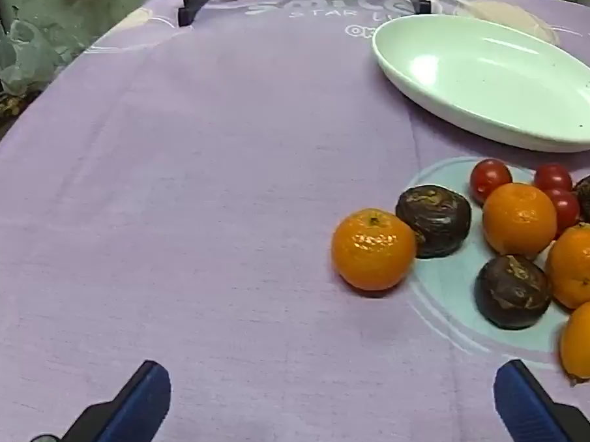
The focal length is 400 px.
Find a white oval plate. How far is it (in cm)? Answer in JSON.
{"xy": [495, 80], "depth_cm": 35.2}
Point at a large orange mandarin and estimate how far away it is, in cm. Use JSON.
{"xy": [371, 245], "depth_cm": 19.1}
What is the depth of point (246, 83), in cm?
34.2
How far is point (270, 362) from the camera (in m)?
0.182
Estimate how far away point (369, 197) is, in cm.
25.1
